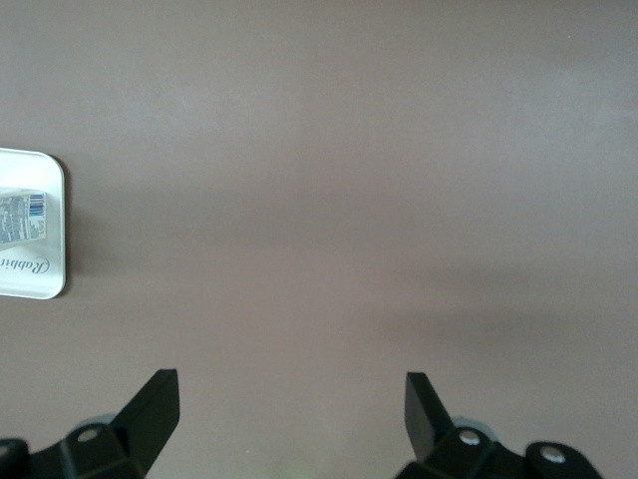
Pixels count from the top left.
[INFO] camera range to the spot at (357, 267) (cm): 57.5
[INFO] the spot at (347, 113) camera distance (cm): 53.6
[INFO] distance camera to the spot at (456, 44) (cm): 51.7
